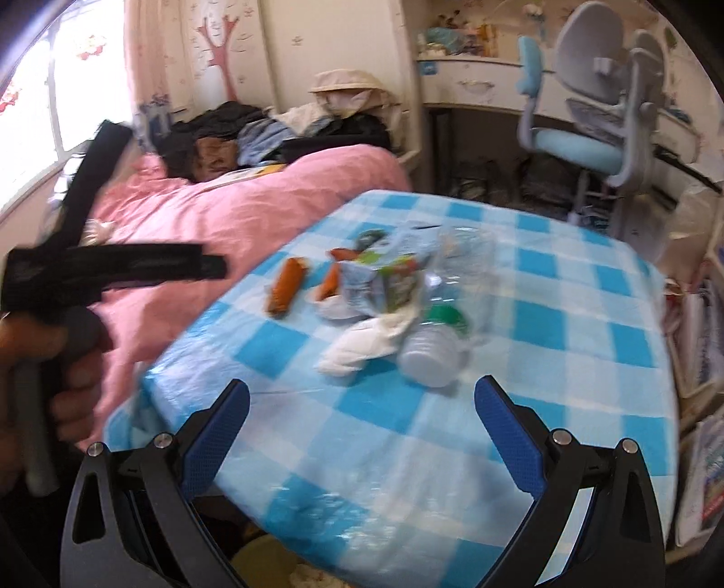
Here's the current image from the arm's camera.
the point at (x=493, y=372) vs the point at (x=262, y=231), which is further away The point at (x=262, y=231)
What depth does the camera see the point at (x=145, y=344) at (metres)? ~0.238 m
From where the camera stands, is the point at (x=263, y=419) or the point at (x=464, y=216) closer? The point at (x=263, y=419)
Need depth of the point at (x=420, y=348) from the camera. Give it in metres. ~0.173 m
